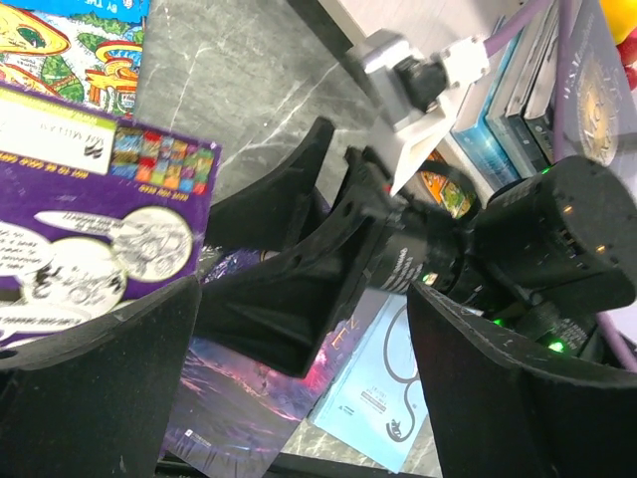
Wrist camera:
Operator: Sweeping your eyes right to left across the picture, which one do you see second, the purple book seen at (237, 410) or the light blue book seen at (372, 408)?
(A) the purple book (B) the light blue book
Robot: A
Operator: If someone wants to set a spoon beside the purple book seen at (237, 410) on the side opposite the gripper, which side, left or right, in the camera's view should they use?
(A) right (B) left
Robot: B
